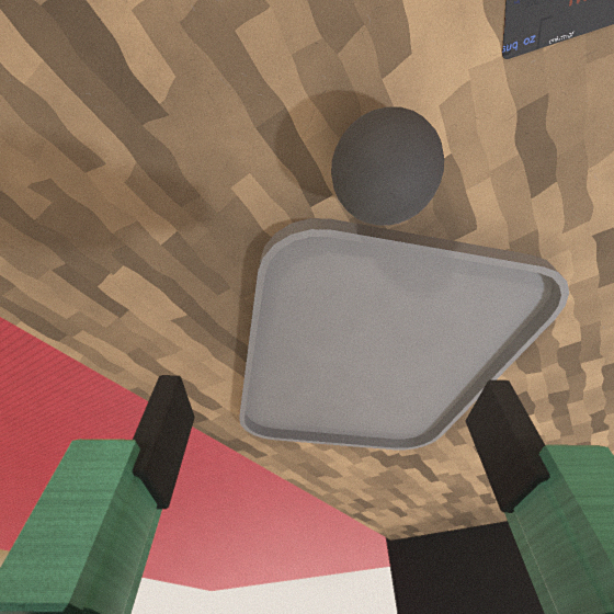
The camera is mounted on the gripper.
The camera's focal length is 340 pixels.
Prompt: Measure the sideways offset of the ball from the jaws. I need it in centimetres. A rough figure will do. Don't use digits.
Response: three centimetres to the right

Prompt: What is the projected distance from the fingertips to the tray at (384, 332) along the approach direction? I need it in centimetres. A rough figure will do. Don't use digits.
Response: fifteen centimetres

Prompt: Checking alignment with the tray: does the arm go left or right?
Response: right

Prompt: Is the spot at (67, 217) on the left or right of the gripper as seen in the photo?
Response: left

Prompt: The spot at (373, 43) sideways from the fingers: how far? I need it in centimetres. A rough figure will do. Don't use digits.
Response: two centimetres to the right

